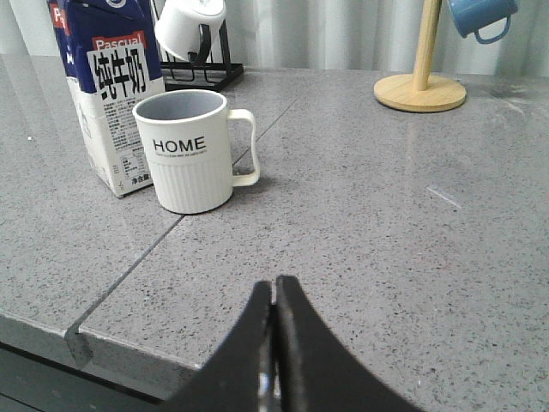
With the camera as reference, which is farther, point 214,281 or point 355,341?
point 214,281

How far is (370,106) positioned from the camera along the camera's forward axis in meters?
0.599

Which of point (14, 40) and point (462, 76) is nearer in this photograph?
point (462, 76)

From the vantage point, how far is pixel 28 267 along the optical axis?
0.346m

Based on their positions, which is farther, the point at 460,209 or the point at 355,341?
the point at 460,209

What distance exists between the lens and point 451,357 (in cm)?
24.6

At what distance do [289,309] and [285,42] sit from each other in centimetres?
75.4

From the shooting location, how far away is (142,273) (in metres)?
0.328

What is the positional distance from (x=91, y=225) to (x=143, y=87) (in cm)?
13.8

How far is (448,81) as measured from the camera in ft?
2.063

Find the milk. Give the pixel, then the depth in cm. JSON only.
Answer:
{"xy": [112, 103], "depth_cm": 38.9}

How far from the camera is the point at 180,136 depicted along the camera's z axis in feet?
1.128

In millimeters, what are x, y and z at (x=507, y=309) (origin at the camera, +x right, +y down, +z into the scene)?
(148, 72, 273)

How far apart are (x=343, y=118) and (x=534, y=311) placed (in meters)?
0.356

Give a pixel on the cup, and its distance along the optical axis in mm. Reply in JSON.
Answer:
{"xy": [187, 150], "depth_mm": 352}

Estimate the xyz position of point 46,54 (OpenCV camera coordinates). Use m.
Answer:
(-0.570, -0.351, 1.045)

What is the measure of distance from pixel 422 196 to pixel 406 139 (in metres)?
0.128

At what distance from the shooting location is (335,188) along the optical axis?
416 mm

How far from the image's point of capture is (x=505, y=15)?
0.482m
